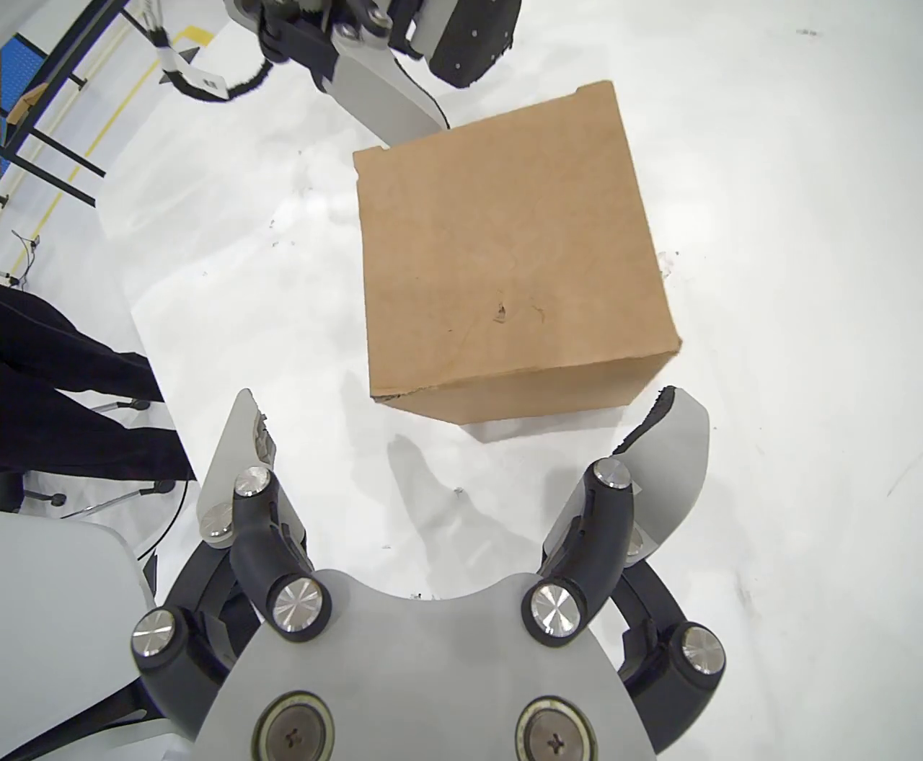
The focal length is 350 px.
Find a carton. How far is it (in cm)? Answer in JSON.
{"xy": [504, 274], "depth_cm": 9.1}
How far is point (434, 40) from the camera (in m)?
0.175
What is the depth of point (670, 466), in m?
0.077
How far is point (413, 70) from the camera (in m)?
0.255
